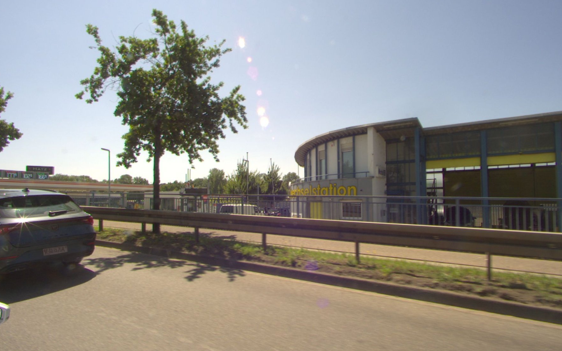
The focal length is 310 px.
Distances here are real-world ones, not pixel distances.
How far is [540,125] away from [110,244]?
19.5 metres

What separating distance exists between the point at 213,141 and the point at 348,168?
38.1ft

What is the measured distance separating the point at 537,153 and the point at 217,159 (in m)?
16.0

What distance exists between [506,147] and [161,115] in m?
17.1

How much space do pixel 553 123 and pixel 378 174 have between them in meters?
8.67

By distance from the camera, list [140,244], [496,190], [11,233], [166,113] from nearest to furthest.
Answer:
[11,233] < [140,244] < [166,113] < [496,190]

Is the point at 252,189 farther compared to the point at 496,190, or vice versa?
the point at 252,189

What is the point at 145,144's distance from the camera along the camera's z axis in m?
10.9

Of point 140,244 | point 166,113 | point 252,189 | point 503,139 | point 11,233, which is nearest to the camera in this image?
point 11,233

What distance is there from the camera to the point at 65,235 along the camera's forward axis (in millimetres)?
4930

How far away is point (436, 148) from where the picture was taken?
18351mm

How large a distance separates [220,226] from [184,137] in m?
5.10

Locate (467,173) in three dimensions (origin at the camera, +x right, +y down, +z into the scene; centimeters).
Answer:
(1576, -17, 2616)

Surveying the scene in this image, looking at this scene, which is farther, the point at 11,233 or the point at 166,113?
the point at 166,113

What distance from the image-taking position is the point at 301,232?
570cm

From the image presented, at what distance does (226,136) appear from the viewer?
9438 mm

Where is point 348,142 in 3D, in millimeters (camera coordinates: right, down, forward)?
(4314, -2053, 19914)

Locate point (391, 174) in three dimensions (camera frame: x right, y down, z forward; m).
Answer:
(7.05, -0.08, 19.74)

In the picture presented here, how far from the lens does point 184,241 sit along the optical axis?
7.31 metres

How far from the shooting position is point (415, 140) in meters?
17.2

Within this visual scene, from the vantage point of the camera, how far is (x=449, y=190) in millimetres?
26850

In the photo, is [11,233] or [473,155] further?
[473,155]

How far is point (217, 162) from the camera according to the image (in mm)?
10756
